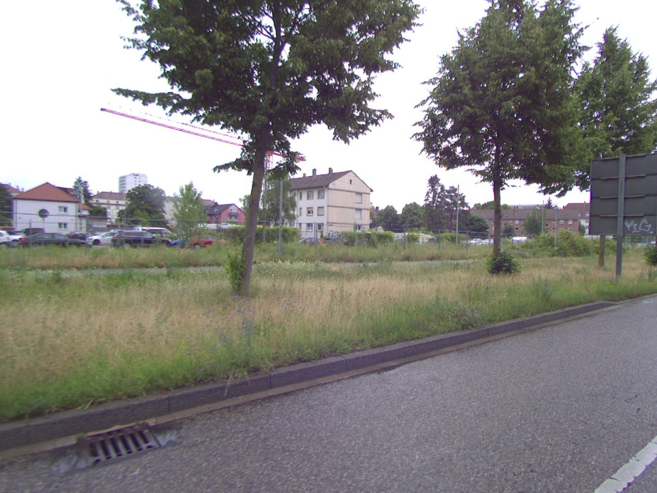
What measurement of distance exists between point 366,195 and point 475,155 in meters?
63.9

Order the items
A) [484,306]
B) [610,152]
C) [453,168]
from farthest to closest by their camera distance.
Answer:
[610,152], [453,168], [484,306]

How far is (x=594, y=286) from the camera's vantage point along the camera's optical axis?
10.5 m

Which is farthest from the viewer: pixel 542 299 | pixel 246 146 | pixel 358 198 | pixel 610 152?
pixel 358 198

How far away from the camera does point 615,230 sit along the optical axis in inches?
644

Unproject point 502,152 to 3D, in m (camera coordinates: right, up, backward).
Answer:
(6.40, 3.32, -15.31)

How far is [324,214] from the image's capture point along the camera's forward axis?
240 feet

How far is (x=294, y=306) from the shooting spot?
680 centimetres

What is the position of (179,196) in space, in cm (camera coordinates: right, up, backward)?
(-1243, 403, -3694)

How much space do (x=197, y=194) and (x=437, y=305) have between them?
105 ft

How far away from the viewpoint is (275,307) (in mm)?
7130

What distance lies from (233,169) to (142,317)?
5.41 meters

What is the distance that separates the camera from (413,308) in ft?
24.3

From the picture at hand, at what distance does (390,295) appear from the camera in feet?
26.0

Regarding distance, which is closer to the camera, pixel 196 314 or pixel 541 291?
pixel 196 314

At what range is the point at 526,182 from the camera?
17150mm

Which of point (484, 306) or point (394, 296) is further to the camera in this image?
point (394, 296)

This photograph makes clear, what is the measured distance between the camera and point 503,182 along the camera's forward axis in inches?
594

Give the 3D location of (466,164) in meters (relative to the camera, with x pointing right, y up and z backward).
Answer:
(4.83, 2.77, -14.74)

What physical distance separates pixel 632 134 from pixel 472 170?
9.62 m

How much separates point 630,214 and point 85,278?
60.6 feet

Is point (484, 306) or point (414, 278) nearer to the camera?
point (484, 306)

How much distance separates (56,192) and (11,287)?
7842 centimetres
